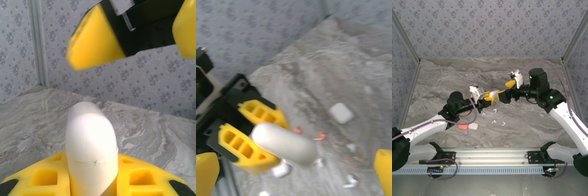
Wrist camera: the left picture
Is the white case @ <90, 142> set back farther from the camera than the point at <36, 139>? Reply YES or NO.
NO
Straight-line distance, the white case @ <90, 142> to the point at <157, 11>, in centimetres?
roughly 13.7 centimetres
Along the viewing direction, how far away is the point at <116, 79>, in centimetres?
roughly 73.0 centimetres
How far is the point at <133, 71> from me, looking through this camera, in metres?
roughly 0.690 metres
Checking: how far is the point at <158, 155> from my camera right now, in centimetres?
roughly 44.9 centimetres
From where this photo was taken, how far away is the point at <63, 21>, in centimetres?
roughly 70.6 centimetres
